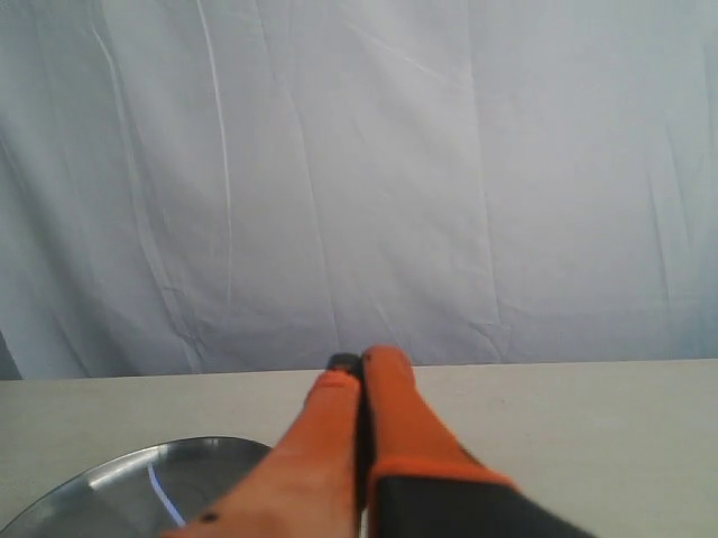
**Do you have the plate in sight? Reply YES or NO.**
YES

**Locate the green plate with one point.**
This image doesn't seem to have a green plate in it.

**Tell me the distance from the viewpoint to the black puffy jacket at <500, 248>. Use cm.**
I don't see a black puffy jacket.

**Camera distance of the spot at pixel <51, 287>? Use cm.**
Close to 101.4 cm.

